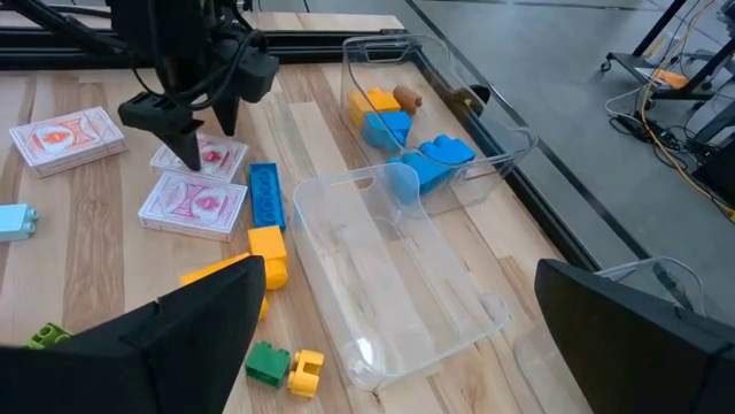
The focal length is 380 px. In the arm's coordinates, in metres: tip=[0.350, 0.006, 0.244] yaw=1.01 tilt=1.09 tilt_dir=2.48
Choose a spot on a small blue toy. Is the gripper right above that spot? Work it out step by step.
Small blue toy: at (18, 214)
Going straight down, the gripper lands: below the picture
Gap right in the picture: about -0.299 m
Gap up in the picture: about 0.168 m
Picture right, in the arm's axes = (cos(yaw), sin(yaw)) = (cos(1.01), sin(1.01)) = (0.532, 0.847)
Picture up, in the arm's axes = (-sin(yaw), cos(yaw)) = (-0.847, 0.532)
Move = gap right * picture right + gap up * picture up = -0.299 * (0.532, 0.847) + 0.168 * (-0.847, 0.532) = (-0.301, -0.164) m
Target = tip + move = (0.350, 0.006) + (-0.301, -0.164) = (0.049, -0.158) m
Distance to move = sqrt((-0.301)^2 + (-0.164)^2) = 0.343 m
Lined up (within 0.02 m)? 0.343 >= 0.02, so no
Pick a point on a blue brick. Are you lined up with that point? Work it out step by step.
Blue brick: at (269, 214)
Going straight down, the gripper lands: below the picture
Gap right in the picture: about -0.075 m
Gap up in the picture: about 0.209 m
Picture right, in the arm's axes = (cos(yaw), sin(yaw)) = (cos(1.01), sin(1.01)) = (0.532, 0.847)
Picture up, in the arm's axes = (-sin(yaw), cos(yaw)) = (-0.847, 0.532)
Move = gap right * picture right + gap up * picture up = -0.075 * (0.532, 0.847) + 0.209 * (-0.847, 0.532) = (-0.217, 0.048) m
Target = tip + move = (0.350, 0.006) + (-0.217, 0.048) = (0.133, 0.054) m
Distance to move = sqrt((-0.217)^2 + 0.048^2) = 0.222 m
Lined up (within 0.02 m)? 0.222 >= 0.02, so no
